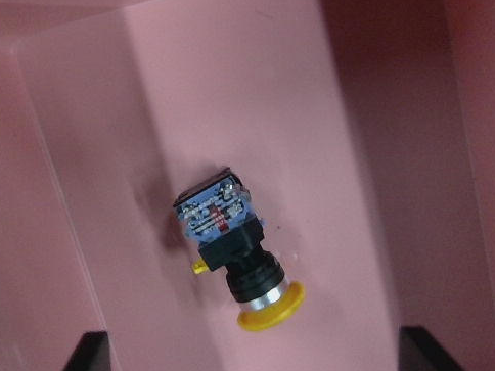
Distance from the fingertips to the button at <235, 248>: 7.1 cm.
Depth-wise, along the approach, the pink bin at <39, 179> lies in front of the fingers by 8.1 cm.
In the tool frame, the up-or-down offset from the tool line to the pink bin at <39, 179> is 4.4 cm up.
Relative to the gripper, the pink bin at <39, 179> is on the left.
